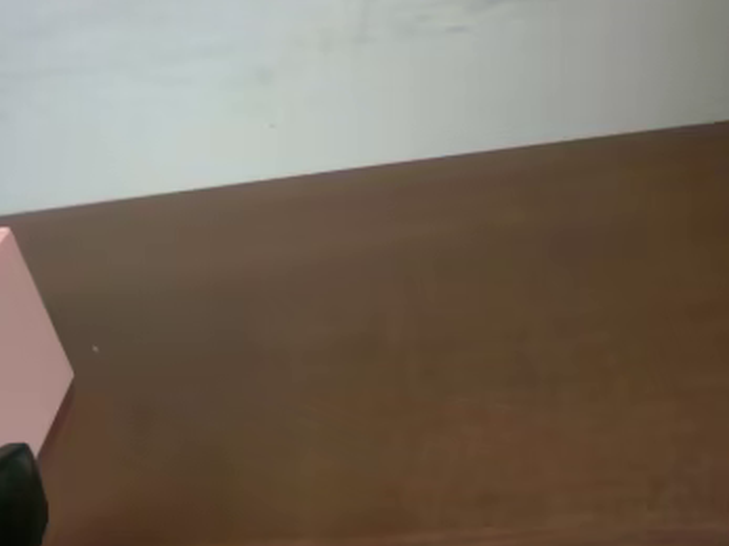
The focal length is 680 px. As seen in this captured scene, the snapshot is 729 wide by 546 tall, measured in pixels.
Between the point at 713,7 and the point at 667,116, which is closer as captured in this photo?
the point at 713,7

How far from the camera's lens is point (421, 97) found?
592 mm

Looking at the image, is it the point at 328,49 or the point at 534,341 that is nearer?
the point at 534,341

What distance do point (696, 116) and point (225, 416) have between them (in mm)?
493

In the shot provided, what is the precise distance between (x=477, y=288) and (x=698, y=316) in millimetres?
128

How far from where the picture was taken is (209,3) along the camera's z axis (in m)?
0.548

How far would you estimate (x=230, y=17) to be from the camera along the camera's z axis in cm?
55.4

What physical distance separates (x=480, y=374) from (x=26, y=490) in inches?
11.56

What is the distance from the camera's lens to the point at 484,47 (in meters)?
0.569

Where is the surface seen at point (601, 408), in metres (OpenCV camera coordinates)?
(0.116, 0.066, 0.336)

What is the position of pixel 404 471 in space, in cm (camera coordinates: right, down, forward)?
(1.9, 9.2, 32.2)

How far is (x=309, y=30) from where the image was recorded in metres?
0.560

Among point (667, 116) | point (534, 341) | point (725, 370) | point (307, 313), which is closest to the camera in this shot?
point (725, 370)

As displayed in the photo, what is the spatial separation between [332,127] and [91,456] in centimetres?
35.4

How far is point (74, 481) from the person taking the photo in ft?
1.136

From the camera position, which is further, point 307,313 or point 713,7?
point 713,7

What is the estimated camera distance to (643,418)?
32.7 cm

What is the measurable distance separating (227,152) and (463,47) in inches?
9.02

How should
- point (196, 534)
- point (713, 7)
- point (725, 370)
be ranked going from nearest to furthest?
point (196, 534) < point (725, 370) < point (713, 7)

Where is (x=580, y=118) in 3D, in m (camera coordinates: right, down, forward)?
(0.196, -0.140, 0.604)

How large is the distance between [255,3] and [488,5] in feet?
0.632

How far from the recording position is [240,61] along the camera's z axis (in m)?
0.574

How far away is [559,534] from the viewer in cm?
28.2
